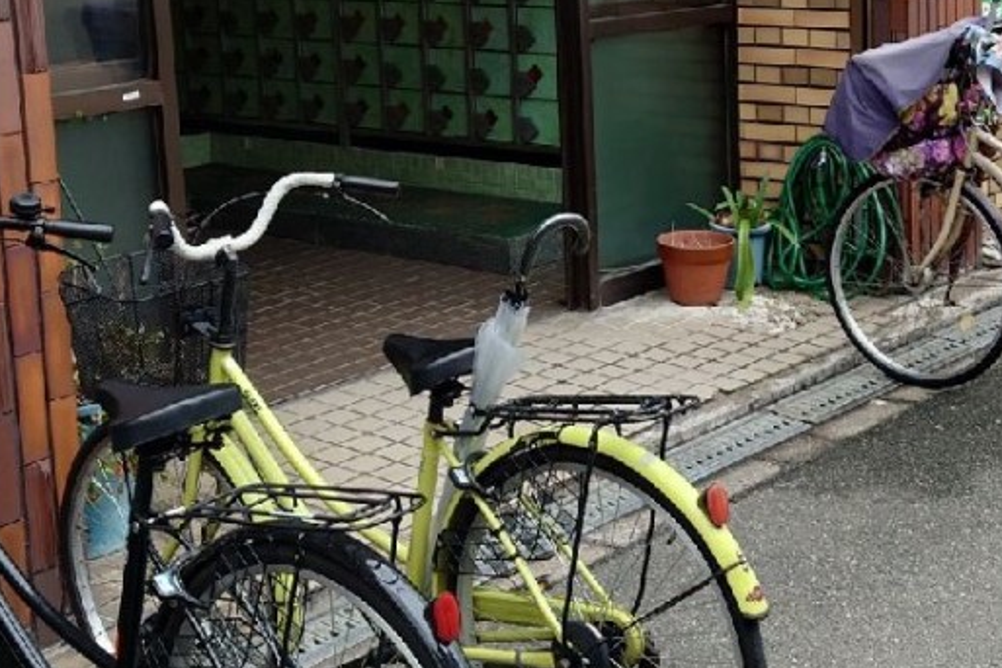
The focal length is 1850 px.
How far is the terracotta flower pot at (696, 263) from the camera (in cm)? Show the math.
Endpoints: (695, 228), (696, 308)
True size ≈ 30.9 cm
Size in pixels = √((696 - 695)² + (308 - 228)²) = 80 px
Distance = focal length × true size / size in pixels = 1850 × 30.9 / 80 = 714.6 cm
